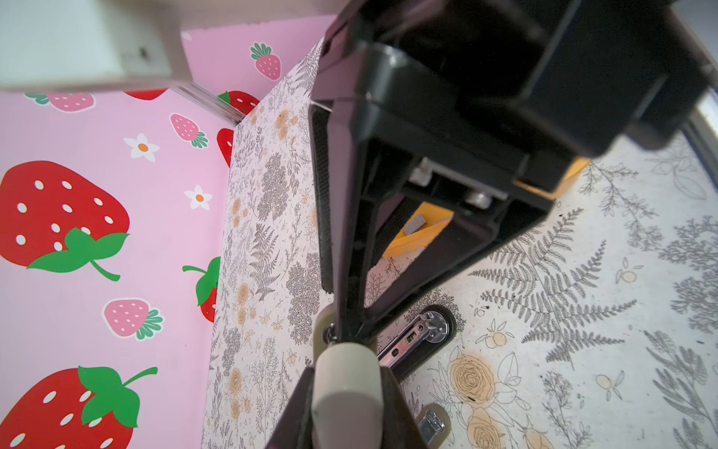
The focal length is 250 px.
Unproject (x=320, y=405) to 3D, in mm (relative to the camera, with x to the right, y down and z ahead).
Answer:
(-8, 45, 71)

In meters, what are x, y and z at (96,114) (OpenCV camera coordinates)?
(-0.526, -0.236, 0.524)

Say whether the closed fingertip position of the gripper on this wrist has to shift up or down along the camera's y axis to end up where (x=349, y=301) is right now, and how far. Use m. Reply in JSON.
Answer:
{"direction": "up", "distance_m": 0.029}

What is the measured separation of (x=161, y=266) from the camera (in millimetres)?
541

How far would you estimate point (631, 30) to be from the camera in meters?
0.039

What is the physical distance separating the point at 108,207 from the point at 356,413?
651mm

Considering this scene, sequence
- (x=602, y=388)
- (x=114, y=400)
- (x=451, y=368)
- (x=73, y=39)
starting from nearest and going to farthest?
(x=73, y=39), (x=602, y=388), (x=451, y=368), (x=114, y=400)

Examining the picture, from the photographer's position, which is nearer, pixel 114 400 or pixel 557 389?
pixel 557 389

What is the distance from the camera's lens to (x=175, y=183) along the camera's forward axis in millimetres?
607

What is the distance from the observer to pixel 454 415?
23.3 centimetres

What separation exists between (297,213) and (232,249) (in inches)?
8.88

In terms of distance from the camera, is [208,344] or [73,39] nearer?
[73,39]

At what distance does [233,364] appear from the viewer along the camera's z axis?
0.477m

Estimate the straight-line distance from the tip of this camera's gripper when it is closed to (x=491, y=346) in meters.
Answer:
0.191

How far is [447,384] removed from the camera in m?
0.243

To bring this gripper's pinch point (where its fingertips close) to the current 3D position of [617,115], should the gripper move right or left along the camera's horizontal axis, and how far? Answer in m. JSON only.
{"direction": "right", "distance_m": 0.049}

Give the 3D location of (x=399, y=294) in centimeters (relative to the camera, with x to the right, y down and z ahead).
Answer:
(1.9, 2.1, 9.4)

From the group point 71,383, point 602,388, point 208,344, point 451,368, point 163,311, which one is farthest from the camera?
point 208,344

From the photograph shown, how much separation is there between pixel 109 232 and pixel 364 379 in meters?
0.631

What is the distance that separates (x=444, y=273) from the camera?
0.089 metres

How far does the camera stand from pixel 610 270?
0.191m

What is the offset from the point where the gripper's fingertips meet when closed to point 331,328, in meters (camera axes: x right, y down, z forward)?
(-0.006, -0.016, 0.007)

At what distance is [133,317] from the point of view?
486 mm

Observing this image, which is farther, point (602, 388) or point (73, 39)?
point (602, 388)

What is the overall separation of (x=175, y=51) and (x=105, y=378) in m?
0.603

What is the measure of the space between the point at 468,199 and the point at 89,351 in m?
0.632

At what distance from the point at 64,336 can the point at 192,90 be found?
58.1 centimetres
